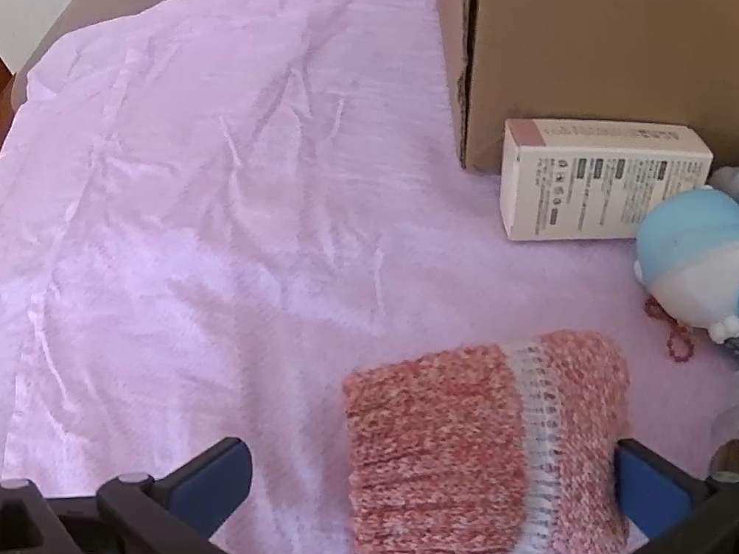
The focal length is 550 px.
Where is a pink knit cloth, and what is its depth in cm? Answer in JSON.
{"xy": [479, 451], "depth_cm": 13.7}
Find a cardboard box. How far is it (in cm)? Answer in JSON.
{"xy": [573, 179], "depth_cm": 18.7}
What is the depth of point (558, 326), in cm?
19.3
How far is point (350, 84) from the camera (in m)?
0.257
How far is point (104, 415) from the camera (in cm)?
17.0
